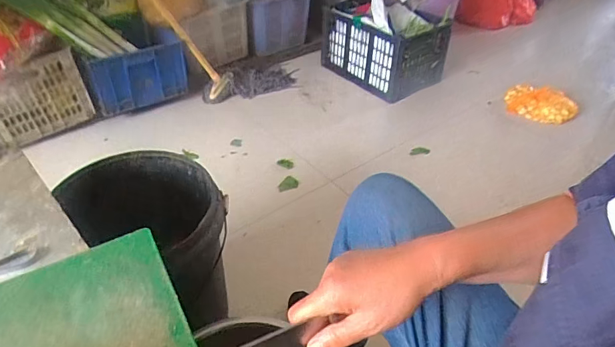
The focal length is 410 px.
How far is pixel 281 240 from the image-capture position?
114.9 cm

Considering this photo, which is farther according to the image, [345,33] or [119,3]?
[345,33]

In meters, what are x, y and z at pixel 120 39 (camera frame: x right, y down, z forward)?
(-0.646, -0.464, 1.434)

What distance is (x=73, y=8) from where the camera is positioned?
131.7cm

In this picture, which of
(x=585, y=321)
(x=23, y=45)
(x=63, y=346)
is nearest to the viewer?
(x=585, y=321)

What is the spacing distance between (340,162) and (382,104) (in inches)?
16.30

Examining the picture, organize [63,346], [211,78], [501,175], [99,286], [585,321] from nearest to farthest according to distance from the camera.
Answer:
[585,321] < [63,346] < [99,286] < [501,175] < [211,78]

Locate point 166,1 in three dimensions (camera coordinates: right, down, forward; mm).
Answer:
(-547, -663, 1604)

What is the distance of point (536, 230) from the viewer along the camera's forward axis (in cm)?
39.4

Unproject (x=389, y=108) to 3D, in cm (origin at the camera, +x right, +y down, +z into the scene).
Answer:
(32.6, -25.7, 165.1)

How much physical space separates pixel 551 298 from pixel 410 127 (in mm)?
1352

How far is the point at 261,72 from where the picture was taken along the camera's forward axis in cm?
179.3

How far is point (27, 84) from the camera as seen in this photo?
1.30 m

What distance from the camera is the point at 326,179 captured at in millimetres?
1339

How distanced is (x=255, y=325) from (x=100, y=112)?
107.8 centimetres

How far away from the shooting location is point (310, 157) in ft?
4.69

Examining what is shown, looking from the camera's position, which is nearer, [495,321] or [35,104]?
[495,321]

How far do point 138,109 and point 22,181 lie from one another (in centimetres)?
91.7

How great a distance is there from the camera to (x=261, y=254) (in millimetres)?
1103

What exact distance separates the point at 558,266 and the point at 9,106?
1543 millimetres

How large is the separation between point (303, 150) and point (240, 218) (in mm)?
395

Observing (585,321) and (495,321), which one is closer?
(585,321)

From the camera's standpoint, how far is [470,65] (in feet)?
6.48
